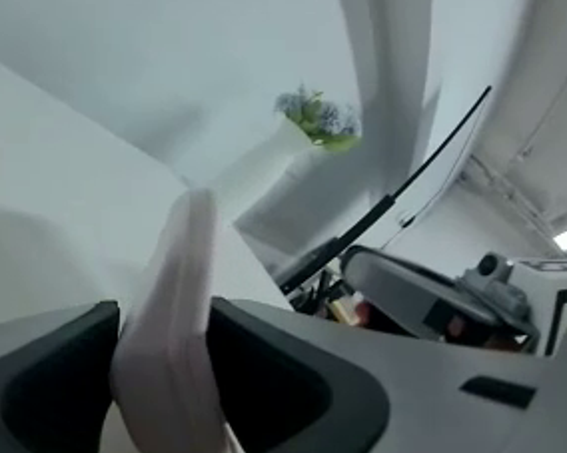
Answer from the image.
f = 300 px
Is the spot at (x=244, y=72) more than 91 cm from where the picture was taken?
no
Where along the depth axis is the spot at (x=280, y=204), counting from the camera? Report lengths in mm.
about 1339 mm
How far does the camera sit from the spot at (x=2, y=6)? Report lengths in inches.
about 8.1 in
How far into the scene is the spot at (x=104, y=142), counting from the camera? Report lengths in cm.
about 35.0 cm
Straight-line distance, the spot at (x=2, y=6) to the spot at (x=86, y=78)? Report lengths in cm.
about 18.7 cm
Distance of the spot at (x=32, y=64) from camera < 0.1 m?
no
